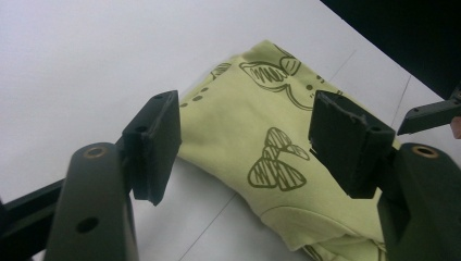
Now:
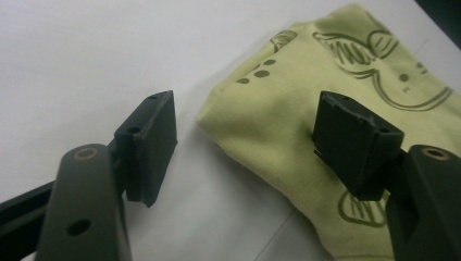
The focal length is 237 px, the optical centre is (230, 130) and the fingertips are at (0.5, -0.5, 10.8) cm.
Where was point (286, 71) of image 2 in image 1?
[215, 95]
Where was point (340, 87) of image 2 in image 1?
[262, 100]
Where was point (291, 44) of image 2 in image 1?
[225, 73]
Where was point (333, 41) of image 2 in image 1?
[256, 67]
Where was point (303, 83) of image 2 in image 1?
[231, 101]
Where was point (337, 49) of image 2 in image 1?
[260, 72]
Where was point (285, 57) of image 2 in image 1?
[216, 84]
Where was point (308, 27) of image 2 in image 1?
[237, 59]
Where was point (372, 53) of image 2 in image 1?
[284, 73]
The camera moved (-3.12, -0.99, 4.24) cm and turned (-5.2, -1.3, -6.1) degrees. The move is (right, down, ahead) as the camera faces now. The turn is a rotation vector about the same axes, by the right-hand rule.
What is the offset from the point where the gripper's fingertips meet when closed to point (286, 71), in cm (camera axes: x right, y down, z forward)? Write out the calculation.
Same point in image 1: (215, 95)
Lens distortion: small
With the camera's turn undone = (215, 95) rotated by (5.2, 1.3, 6.1) degrees = (225, 72)
Shift in x = 225 − 286 = -61 px
Pixels from centre = 225 − 230 = -5 px
Depth = (focal length × move right − pixels from centre × move ahead) / shift = (237 × (-3.12) − (-5) × 4.24) / (-61) = (-739.44 − (-21.2)) / (-61) = -718.24 / (-61) = 11.8 cm
Right of the camera = (x − centre x) × depth / focal length = (286 − 230) × 11.8 / 237 = 2.8 cm
Down from the camera = (y − centre y) × depth / focal length = (71 − 130) × 11.8 / 237 = -2.9 cm
From the fingertips = (right, down, depth) − fingertips = (2.8, -2.9, 11.8) − (0.5, -0.5, 10.8) = (2.3, -2.4, 1.0) cm
If I closed now, would that point be between the fingertips? no
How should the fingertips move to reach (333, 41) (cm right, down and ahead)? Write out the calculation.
Same point in image 1: (256, 67)
Lens distortion: small
With the camera's turn undone = (256, 67) rotated by (5.2, 1.3, 6.1) degrees = (270, 47)
Shift in x = 270 − 333 = -63 px
Pixels from centre = 270 − 230 = 40 px
Depth = (focal length × move right − pixels from centre × move ahead) / shift = (237 × (-3.12) − 40 × 4.24) / (-63) = (-739.44 − 169.6) / (-63) = -909.04 / (-63) = 14.4 cm
Right of the camera = (x − centre x) × depth / focal length = (333 − 230) × 14.4 / 237 = 6.3 cm
Down from the camera = (y − centre y) × depth / focal length = (41 − 130) × 14.4 / 237 = -5.4 cm
From the fingertips = (right, down, depth) − fingertips = (6.3, -5.4, 14.4) − (0.5, -0.5, 10.8) = (5.8, -4.9, 3.6) cm
If I closed now, would that point be between the fingertips? no
